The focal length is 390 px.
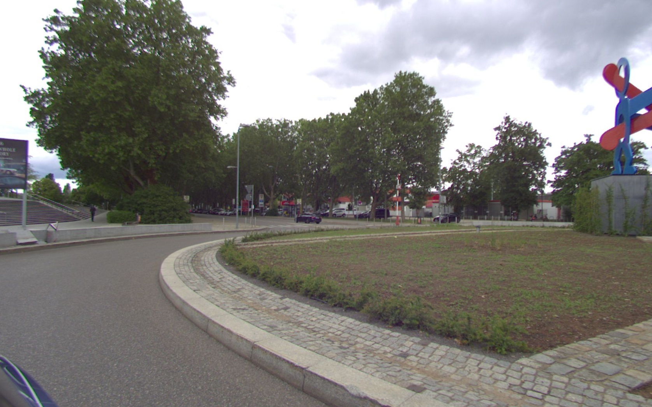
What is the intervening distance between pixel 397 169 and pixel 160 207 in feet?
92.8

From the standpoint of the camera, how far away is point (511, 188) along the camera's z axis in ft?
198

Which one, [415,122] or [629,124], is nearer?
[629,124]

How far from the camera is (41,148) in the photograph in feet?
127

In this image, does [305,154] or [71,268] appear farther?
[305,154]

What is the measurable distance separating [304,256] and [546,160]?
58776 millimetres

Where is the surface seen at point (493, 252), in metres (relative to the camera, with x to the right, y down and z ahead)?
(4.53, 1.30, 10.37)

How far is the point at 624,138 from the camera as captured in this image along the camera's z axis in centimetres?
1599

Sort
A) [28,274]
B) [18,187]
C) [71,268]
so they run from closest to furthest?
[28,274] → [71,268] → [18,187]

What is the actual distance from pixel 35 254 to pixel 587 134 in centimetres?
5917

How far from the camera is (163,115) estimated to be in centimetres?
3739

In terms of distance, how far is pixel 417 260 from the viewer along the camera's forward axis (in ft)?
31.1

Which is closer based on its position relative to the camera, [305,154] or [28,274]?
[28,274]

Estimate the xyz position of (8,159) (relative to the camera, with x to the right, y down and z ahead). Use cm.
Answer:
(-2336, -321, 2926)

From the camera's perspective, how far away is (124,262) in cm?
1190

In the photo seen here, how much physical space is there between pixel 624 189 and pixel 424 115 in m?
41.8

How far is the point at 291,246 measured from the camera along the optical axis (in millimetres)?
14270

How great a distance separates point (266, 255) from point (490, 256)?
6.11m

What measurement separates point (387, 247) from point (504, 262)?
13.5 feet

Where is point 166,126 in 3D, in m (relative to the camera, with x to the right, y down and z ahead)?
(-14.93, -7.04, 36.73)

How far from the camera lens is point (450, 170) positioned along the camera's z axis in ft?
247

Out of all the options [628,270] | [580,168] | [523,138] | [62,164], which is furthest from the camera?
[523,138]

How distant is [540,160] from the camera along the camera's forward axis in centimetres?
5772
